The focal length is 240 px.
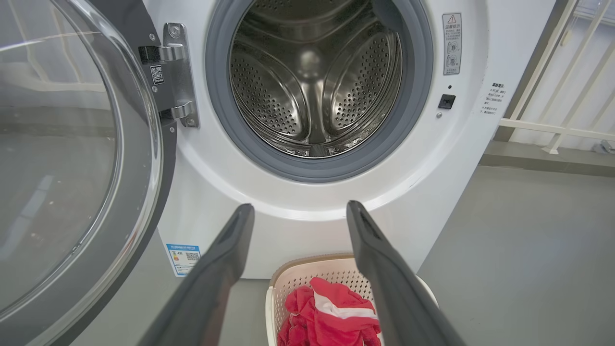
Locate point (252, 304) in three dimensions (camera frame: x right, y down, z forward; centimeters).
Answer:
(-11.6, 30.3, 51.7)

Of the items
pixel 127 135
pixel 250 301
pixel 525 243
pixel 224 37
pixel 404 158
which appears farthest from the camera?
pixel 525 243

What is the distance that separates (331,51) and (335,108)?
0.136 m

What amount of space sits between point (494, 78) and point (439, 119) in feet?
0.282

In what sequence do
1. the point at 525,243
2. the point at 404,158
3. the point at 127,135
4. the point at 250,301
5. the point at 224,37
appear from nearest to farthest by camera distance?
1. the point at 127,135
2. the point at 224,37
3. the point at 404,158
4. the point at 250,301
5. the point at 525,243

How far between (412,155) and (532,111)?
1.305 meters

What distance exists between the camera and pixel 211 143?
0.364 meters

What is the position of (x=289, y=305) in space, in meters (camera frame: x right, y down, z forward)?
(-0.030, 0.260, 0.439)

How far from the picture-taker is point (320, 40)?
1.792ft

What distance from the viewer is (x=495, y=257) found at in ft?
2.157

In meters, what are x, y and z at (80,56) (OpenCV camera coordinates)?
(-0.183, -0.091, 0.182)

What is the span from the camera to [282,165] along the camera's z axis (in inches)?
15.75

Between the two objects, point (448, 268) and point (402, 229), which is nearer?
point (402, 229)

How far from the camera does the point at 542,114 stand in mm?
1156

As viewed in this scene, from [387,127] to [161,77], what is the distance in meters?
0.324

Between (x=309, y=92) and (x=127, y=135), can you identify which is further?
(x=309, y=92)

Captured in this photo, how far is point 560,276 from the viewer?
1.994 feet

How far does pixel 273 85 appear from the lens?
60.1cm

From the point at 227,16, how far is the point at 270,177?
0.790ft

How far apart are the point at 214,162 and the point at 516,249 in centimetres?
88.2

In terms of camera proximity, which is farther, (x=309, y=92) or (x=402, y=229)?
(x=309, y=92)

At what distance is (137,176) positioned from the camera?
224mm

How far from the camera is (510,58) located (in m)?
0.302
